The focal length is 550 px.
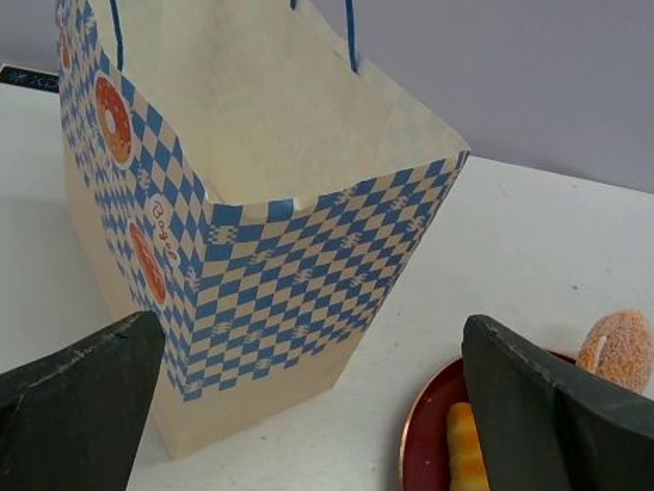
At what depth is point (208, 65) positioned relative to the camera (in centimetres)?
47.2

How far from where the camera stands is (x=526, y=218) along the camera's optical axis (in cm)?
72.0

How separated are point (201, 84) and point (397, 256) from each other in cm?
25.1

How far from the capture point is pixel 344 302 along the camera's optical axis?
1.161 ft

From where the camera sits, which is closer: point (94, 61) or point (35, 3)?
point (94, 61)

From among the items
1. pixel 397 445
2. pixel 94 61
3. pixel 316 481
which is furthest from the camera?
pixel 397 445

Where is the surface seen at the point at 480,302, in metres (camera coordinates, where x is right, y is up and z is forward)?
(0.169, -0.063, 0.603)

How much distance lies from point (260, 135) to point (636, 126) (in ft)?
1.859

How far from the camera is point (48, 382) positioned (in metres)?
0.092

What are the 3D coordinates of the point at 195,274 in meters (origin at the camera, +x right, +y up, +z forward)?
(-0.060, -0.013, 0.253)

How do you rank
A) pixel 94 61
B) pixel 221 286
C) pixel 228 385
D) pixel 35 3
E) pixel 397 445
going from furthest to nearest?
pixel 35 3 → pixel 397 445 → pixel 228 385 → pixel 94 61 → pixel 221 286

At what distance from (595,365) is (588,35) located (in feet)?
1.281

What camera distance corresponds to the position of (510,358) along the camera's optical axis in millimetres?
110

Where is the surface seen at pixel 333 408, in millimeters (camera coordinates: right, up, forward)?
(6, -143, 478)

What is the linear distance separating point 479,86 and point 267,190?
358 millimetres

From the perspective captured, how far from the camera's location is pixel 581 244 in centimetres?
71.5

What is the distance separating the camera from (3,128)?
599 millimetres

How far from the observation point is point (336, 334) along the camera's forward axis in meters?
0.386

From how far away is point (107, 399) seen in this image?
11.3cm

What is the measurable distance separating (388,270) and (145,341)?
23.2 cm

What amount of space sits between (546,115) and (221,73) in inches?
18.29

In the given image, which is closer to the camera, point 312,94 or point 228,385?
point 228,385

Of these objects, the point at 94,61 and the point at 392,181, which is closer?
the point at 392,181
